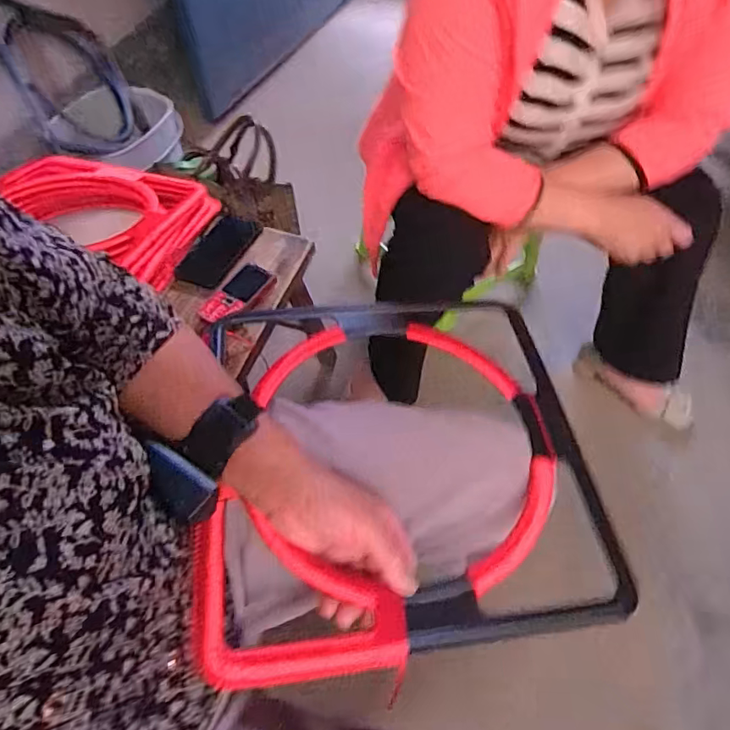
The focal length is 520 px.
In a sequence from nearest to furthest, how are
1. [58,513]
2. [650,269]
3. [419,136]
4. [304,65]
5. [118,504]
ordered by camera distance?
[58,513], [118,504], [419,136], [650,269], [304,65]

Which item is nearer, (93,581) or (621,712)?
(93,581)

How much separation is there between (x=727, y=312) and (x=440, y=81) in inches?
37.19

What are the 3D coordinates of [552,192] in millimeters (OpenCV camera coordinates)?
(243, -223, 668)

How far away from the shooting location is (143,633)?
0.958 ft

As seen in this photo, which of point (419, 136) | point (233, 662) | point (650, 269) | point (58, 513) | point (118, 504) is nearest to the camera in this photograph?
point (58, 513)

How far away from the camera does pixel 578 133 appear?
2.225ft

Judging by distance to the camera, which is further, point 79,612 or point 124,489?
point 124,489

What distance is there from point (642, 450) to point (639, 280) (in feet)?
1.177

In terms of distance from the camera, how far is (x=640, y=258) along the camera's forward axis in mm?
686

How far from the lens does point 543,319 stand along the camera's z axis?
1.259 m

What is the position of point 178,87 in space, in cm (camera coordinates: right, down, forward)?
(-59.4, -88.3, 164.0)

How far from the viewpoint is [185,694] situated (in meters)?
0.321

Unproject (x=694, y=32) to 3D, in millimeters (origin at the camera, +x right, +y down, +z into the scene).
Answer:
(371, -375, 581)

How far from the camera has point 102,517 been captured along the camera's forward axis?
0.252 m

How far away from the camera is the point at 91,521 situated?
246mm

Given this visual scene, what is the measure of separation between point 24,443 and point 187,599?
17.1 centimetres

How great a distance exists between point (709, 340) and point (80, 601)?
1276mm

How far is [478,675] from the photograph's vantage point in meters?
0.927

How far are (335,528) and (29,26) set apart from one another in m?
1.278

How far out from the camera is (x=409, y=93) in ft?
1.923

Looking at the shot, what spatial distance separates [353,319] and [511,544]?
26.2cm

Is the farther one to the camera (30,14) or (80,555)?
(30,14)
